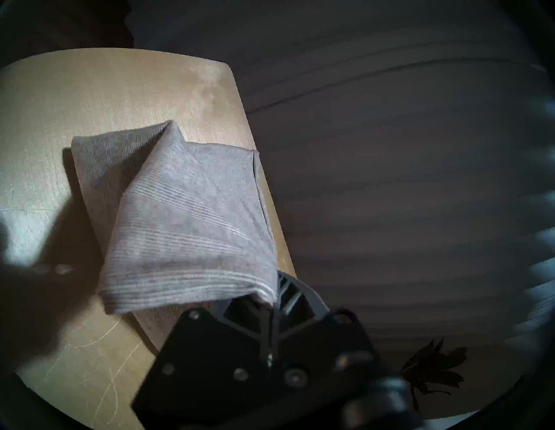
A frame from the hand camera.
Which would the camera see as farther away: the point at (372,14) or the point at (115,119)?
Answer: The point at (372,14) is the more distant one.
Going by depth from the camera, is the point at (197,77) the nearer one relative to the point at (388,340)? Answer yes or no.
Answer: Yes.
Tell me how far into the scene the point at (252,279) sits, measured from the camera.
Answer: The camera is 96 millimetres from the point at (252,279).
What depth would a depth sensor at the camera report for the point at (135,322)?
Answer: The camera is 200 millimetres from the point at (135,322).
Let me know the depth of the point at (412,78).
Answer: That's 687 millimetres.
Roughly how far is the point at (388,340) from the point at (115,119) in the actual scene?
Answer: That's roughly 1821 millimetres.
